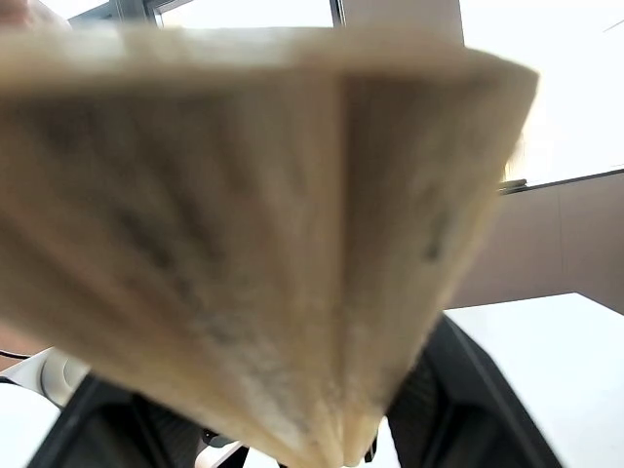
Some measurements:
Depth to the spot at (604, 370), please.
roughly 500 millimeters
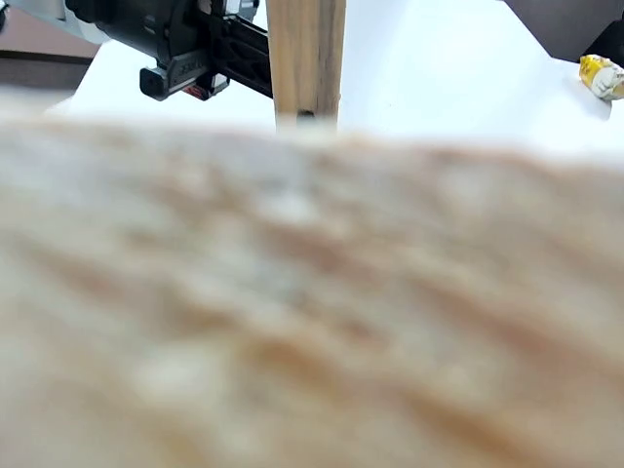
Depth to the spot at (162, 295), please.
roughly 65 millimeters
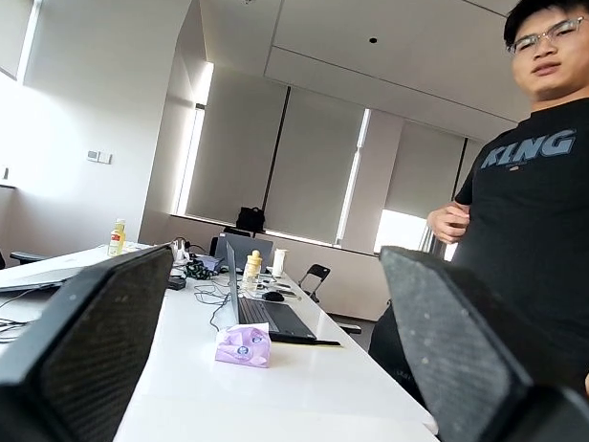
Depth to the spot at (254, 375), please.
roughly 592 millimeters
